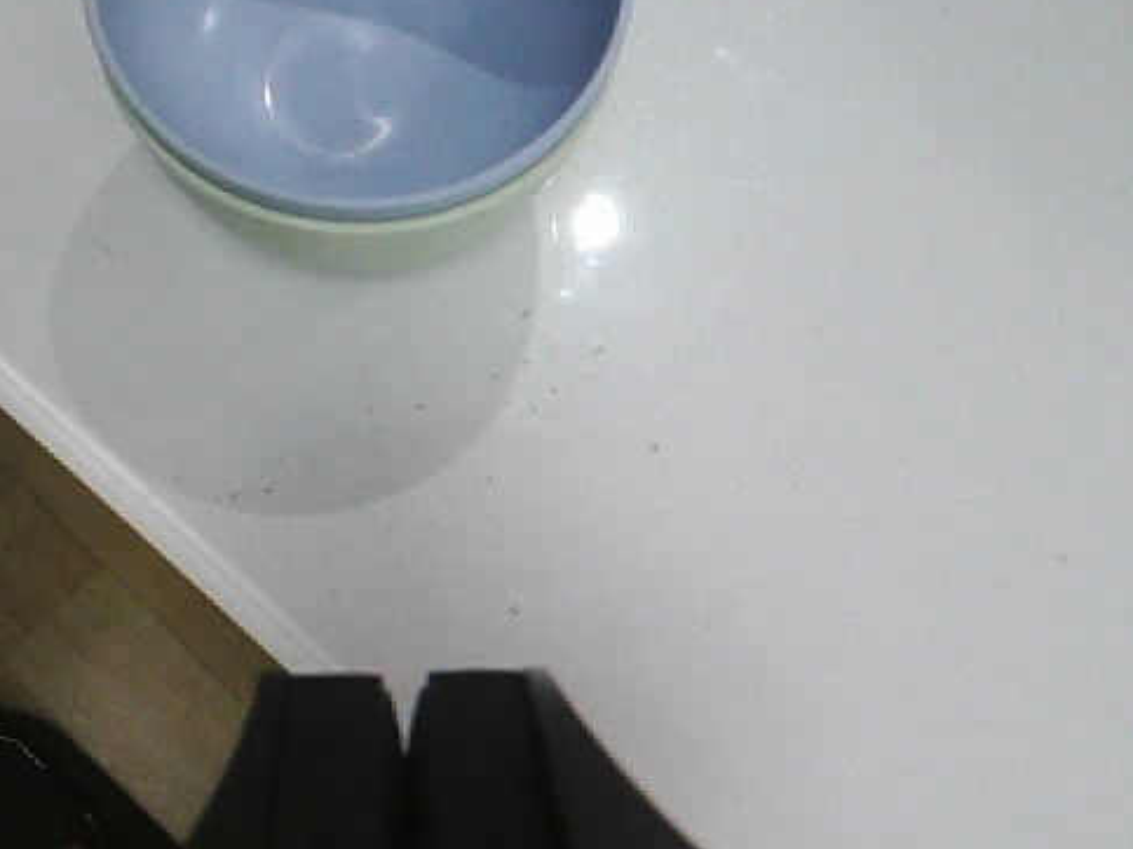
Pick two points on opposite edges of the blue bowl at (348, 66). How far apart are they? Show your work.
Physical span ≈ 11.7 cm
Opposite edges: (106, 68), (606, 68)
Apparent span = 606 − 106 = 500 px
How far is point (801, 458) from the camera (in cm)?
31.0
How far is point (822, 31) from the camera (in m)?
0.360
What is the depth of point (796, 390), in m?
0.317
